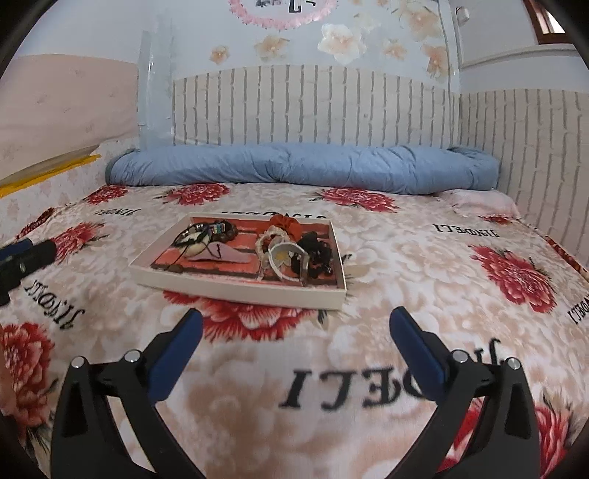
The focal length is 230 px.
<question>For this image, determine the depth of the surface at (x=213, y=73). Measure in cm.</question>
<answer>Approximately 101.9 cm.</answer>
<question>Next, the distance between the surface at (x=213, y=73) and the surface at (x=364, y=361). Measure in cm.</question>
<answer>It comes to 150.3 cm.</answer>
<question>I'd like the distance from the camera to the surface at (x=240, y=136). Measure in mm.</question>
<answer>Close to 1204 mm.</answer>
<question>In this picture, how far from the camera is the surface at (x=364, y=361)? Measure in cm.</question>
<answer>Close to 21.5 cm.</answer>
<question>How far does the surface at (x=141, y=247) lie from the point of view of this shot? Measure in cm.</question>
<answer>Looks like 39.5 cm.</answer>
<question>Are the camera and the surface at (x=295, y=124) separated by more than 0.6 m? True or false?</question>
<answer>True.</answer>
